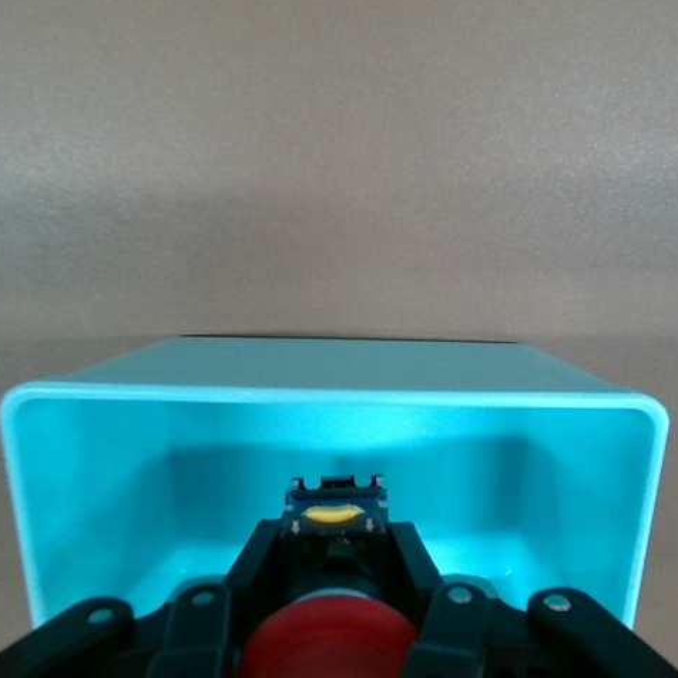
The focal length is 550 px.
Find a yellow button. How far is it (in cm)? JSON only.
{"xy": [322, 513], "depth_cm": 14.2}
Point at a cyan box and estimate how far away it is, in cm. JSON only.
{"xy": [151, 456], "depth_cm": 18.2}
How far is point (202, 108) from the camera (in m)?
0.168
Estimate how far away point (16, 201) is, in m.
0.174
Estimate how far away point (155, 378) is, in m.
0.124
